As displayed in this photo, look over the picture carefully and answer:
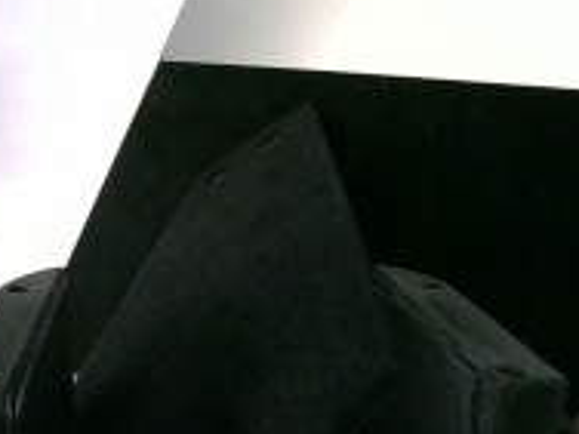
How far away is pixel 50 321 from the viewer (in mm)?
85

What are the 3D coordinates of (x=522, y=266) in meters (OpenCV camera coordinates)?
(0.044, 0.010, 0.139)

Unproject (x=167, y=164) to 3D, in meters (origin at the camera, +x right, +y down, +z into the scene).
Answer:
(-0.037, -0.016, 0.199)

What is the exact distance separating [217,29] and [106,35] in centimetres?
5.8

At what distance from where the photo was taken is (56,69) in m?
0.257

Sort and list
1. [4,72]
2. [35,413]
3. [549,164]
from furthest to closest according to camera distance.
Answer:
[4,72]
[549,164]
[35,413]

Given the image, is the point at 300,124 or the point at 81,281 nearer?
the point at 300,124

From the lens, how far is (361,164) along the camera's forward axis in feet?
0.542

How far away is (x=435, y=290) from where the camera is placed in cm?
9.8

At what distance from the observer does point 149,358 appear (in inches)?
3.92

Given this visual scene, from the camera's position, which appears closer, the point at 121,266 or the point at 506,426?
the point at 506,426

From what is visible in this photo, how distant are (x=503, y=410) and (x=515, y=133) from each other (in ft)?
0.291

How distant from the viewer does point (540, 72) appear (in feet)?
0.507

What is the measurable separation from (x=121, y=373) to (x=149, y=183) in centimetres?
11.1

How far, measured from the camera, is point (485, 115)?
0.155m

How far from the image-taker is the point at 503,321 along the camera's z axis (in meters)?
0.136

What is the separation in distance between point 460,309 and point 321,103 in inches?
3.84

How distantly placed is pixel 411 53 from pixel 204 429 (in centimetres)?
11.6

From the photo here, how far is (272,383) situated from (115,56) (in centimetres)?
18.5

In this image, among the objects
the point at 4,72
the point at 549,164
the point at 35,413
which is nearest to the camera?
the point at 35,413

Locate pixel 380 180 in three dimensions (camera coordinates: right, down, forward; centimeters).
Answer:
(2.0, -0.8, 16.2)

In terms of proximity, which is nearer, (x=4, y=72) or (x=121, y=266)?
(x=121, y=266)

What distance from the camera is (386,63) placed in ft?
0.572
